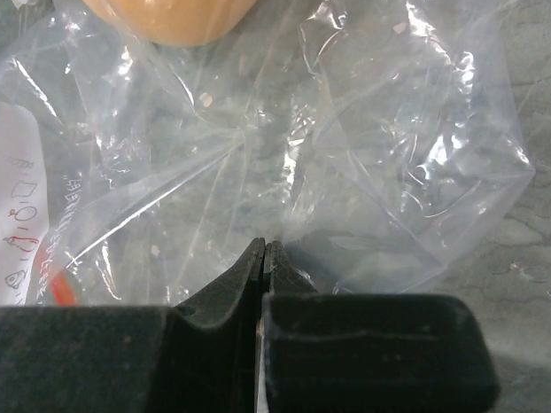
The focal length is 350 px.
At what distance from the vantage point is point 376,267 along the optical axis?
12.7cm

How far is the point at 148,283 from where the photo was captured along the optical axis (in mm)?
216

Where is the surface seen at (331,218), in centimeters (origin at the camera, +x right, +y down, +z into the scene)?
(2.2, 0.5, 13.7)

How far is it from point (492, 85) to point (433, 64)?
2.0cm

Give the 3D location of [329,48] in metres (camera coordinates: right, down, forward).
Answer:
(0.021, -0.062, 0.134)

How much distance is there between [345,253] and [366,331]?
10.4 centimetres

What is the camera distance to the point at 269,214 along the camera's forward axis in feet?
0.51

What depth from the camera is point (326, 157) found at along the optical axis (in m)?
0.14

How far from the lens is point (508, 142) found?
101 mm

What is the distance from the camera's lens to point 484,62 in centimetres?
10.4

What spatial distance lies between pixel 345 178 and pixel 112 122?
0.569 ft

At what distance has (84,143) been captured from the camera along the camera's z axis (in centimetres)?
25.6

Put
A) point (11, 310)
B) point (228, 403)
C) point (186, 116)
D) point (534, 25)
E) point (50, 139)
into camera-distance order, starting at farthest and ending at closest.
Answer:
point (50, 139), point (186, 116), point (534, 25), point (228, 403), point (11, 310)

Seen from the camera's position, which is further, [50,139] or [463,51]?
[50,139]

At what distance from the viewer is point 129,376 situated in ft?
0.10

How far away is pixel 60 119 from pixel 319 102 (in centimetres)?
23.9

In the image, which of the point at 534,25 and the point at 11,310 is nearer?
the point at 11,310

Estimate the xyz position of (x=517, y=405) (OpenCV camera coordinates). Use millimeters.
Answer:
(73, 60, 103)

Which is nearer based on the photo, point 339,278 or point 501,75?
point 501,75

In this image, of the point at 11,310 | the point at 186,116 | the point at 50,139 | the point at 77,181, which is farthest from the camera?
the point at 50,139

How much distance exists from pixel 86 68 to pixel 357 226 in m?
0.23

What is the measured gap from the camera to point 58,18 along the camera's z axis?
272 mm

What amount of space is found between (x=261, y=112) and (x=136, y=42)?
11.1 centimetres
